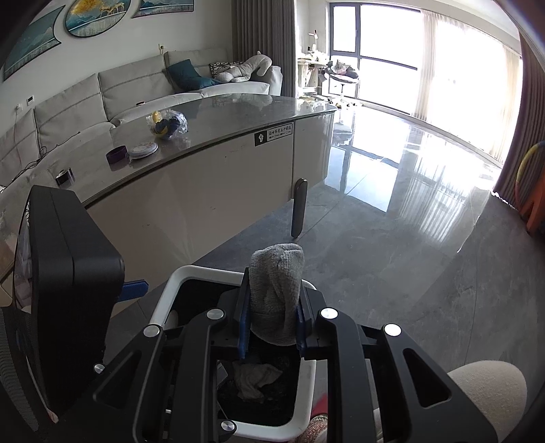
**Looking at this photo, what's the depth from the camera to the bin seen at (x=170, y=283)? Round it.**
around 0.26 m

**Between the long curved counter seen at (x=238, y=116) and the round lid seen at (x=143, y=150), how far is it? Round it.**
around 0.25 m

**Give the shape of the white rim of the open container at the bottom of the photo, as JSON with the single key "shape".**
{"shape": "rounded rectangle"}

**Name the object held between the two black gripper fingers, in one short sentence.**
It is a grey cloth.

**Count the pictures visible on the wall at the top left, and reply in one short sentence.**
There are three pictures on the wall.

